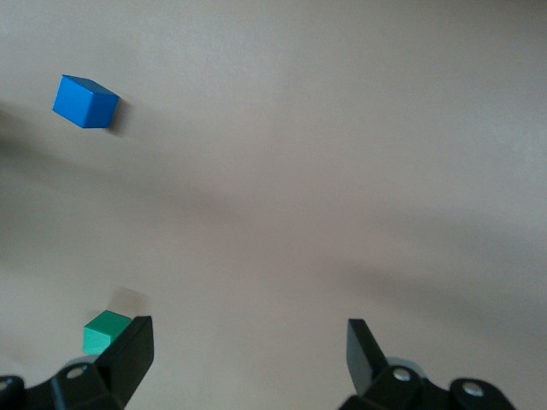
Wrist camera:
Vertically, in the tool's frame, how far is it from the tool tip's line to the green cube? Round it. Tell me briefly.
17 centimetres down in the tool frame.
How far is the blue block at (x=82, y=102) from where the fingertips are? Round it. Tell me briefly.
Close to 39 centimetres.
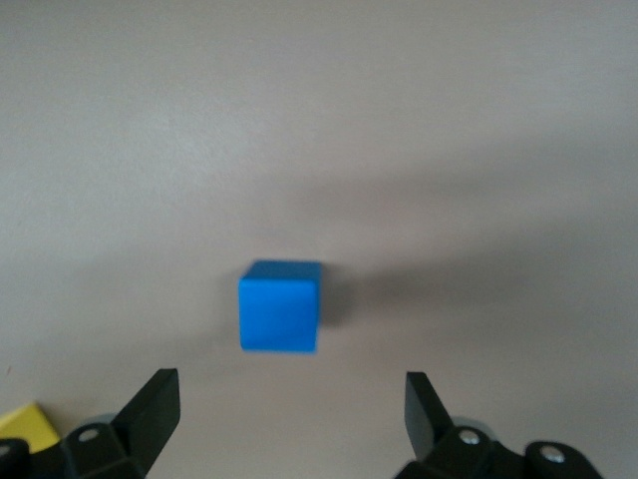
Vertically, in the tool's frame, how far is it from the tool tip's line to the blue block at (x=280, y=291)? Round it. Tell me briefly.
2 centimetres up in the tool frame.
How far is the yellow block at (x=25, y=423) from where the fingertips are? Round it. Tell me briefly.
Close to 30 centimetres.
